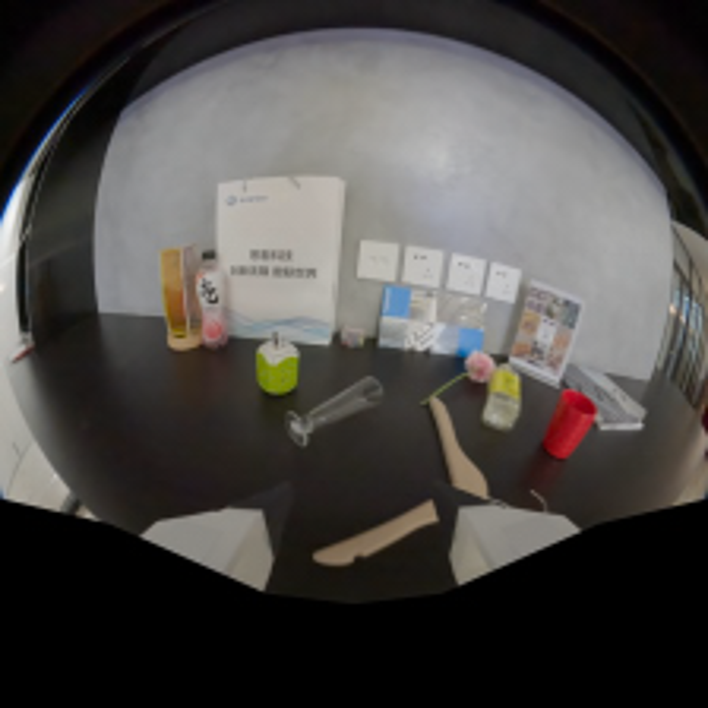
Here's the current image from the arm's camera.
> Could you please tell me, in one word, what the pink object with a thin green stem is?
Flower
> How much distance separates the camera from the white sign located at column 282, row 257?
around 51.5 centimetres
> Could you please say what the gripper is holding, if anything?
The gripper does not appear to be holding anything.
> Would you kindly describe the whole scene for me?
A dark tabletop holds an assortment of items, including bottles, a red cup, a pink flower, a clear glass vessel lying on its side and two beige, knife-shaped pieces. Behind them, a large white paper bag with blue and dark printing, some cards and a display stand are arranged in front of a plain grey wall. The view is a round, wide-angle one, with black around the edges.
